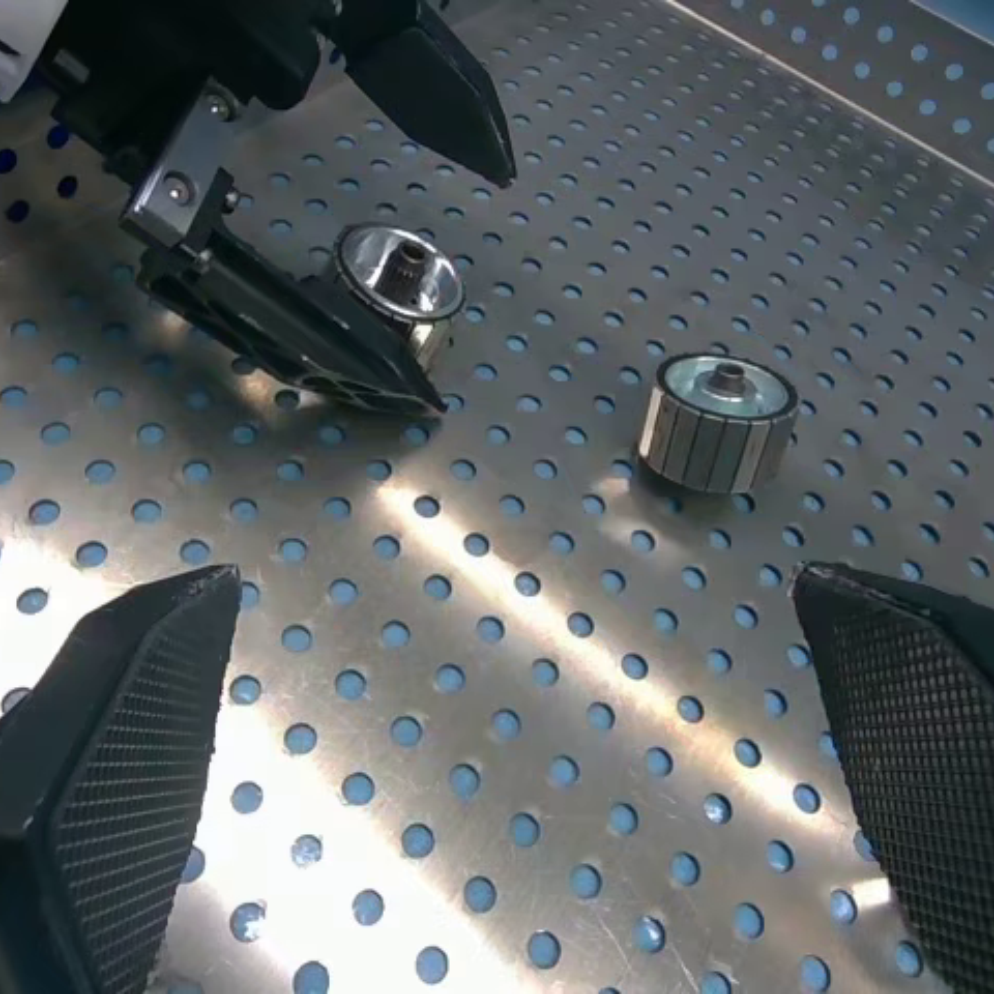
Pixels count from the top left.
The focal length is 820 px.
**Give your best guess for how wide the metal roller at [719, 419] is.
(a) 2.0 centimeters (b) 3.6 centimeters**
b

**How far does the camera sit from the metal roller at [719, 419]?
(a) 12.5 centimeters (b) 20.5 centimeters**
b

